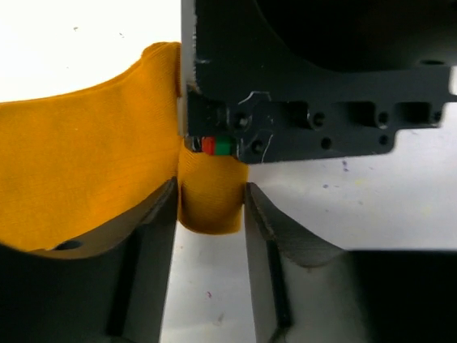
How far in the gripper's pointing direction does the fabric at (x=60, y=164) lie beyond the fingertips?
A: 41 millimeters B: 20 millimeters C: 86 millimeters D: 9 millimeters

B

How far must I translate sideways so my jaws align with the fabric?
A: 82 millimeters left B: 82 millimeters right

A

